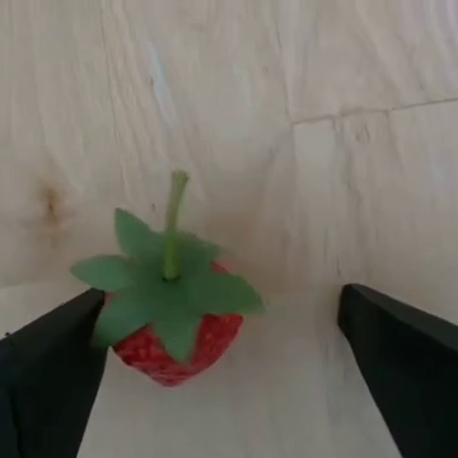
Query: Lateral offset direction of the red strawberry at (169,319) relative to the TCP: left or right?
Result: left
